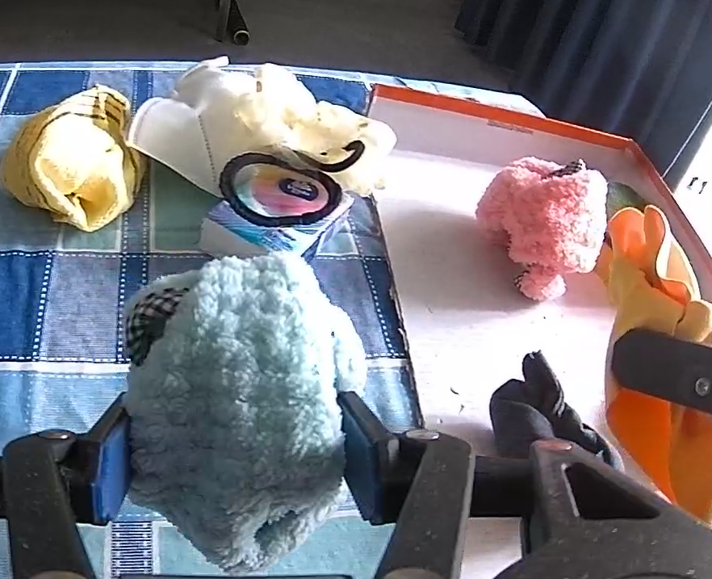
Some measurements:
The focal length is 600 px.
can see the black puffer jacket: No.
the small blue carton distance to camera: 29.8 cm.
point (x=196, y=308) vs the folded yellow cloth near (x=76, y=171) farther: The folded yellow cloth near (x=76, y=171).
